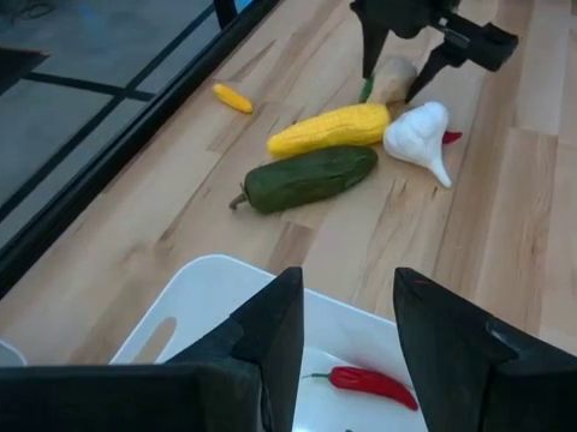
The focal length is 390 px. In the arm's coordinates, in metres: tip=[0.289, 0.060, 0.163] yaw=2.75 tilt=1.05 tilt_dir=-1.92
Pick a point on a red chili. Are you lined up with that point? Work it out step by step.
Red chili: pixel (350, 378)
Where the gripper would land, going straight down: (352, 426)
Gap right in the picture: about 0.000 m
Gap up in the picture: about 0.026 m
Picture right, in the arm's axes = (cos(yaw), sin(yaw)) = (cos(2.75), sin(2.75)) = (-0.924, 0.382)
Picture up, in the arm's axes = (-sin(yaw), cos(yaw)) = (-0.382, -0.924)
Move = gap right * picture right + gap up * picture up = 0.000 * (-0.924, 0.382) + 0.026 * (-0.382, -0.924) = (-0.010, -0.024) m
Target = tip + move = (0.289, 0.060) + (-0.010, -0.024) = (0.279, 0.036) m
Length of the move = sqrt((-0.010)^2 + (-0.024)^2) = 0.026 m
Lined up (within 0.02 m)? 0.026 >= 0.02, so no
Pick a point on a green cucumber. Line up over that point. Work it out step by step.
Green cucumber: pixel (299, 180)
Where the gripper would land, going straight down: (352, 426)
Gap right in the picture: about -0.033 m
Gap up in the picture: about 0.185 m
Picture right, in the arm's axes = (cos(yaw), sin(yaw)) = (cos(2.75), sin(2.75)) = (-0.924, 0.382)
Picture up, in the arm's axes = (-sin(yaw), cos(yaw)) = (-0.382, -0.924)
Move = gap right * picture right + gap up * picture up = -0.033 * (-0.924, 0.382) + 0.185 * (-0.382, -0.924) = (-0.040, -0.184) m
Target = tip + move = (0.289, 0.060) + (-0.040, -0.184) = (0.249, -0.124) m
Length of the move = sqrt((-0.040)^2 + (-0.184)^2) = 0.188 m
Lined up before the move (within 0.02 m)? 0.188 >= 0.02, so no
